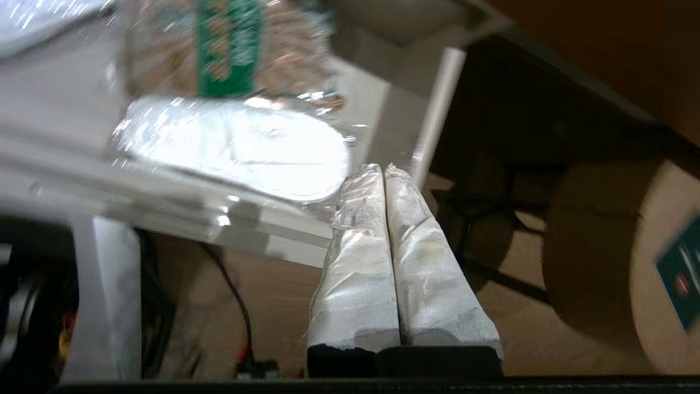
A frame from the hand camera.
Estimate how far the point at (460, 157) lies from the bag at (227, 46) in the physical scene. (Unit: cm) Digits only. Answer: 87.6
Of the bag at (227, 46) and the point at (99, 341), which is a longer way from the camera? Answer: point at (99, 341)
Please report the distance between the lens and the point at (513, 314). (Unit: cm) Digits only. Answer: 131.1
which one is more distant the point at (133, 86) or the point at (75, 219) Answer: point at (75, 219)
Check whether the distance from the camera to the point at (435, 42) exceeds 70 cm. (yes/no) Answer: no
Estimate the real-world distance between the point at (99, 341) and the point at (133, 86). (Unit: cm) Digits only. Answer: 39.0
